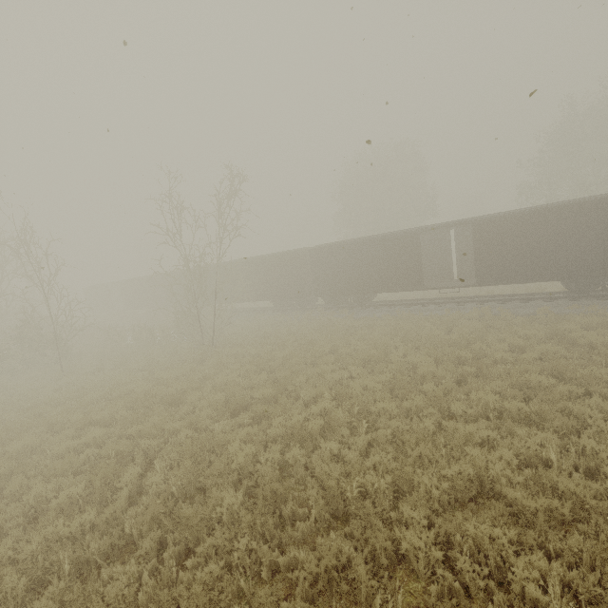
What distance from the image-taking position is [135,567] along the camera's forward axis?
4.56 meters

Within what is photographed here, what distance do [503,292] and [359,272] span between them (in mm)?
10122

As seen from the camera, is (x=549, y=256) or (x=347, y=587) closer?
(x=347, y=587)

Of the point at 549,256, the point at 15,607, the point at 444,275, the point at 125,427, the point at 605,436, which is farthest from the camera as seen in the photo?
the point at 444,275

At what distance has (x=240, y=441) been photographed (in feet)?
25.3

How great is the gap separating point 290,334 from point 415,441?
440 inches

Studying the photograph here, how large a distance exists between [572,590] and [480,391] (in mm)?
4472

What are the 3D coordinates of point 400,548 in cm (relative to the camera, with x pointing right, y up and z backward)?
(142, -360, -447)

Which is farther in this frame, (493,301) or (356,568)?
(493,301)

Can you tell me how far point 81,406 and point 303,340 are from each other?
9495mm

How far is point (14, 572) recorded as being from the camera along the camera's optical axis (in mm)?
4375

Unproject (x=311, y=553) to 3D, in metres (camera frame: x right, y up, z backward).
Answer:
(0.10, -3.54, -4.31)

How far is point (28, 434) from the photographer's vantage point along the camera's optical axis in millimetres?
9641

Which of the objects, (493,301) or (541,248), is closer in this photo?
(541,248)

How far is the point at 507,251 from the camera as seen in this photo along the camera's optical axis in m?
16.1

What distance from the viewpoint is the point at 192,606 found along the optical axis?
3.92m

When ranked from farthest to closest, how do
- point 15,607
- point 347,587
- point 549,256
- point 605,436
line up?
point 549,256
point 605,436
point 15,607
point 347,587

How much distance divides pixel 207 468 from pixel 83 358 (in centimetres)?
1834

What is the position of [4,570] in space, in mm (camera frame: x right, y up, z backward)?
(-4279, -3804, -4340)

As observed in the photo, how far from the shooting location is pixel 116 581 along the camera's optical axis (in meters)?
4.29

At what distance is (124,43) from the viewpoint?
4211 mm

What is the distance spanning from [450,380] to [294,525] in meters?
6.29

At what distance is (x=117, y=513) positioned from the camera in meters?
5.61
